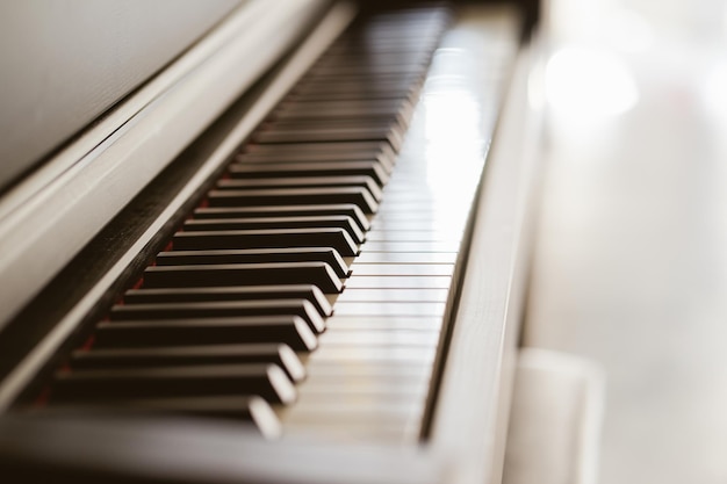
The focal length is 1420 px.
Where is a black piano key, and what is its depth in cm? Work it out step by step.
Position in the image: (174, 383)
Endpoints: (54, 385), (288, 381)
Size in the image = sqrt((288 - 54)**2 + (385 - 381)**2) = 234 px
Actual size ~ 8.6 cm
Depth = focal length * actual size / size in the image = 1420 * 8.6 / 234 = 52.2 cm
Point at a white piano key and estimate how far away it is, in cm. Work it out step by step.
Position in the image: (375, 354)
Endpoints: (303, 356), (434, 354)
Size in the image = sqrt((434 - 303)**2 + (356 - 354)**2) = 131 px
Actual size ~ 5.1 cm
Depth = focal length * actual size / size in the image = 1420 * 5.1 / 131 = 55.3 cm
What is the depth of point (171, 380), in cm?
52.2
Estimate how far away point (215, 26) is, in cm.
79.4
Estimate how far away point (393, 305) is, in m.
0.593
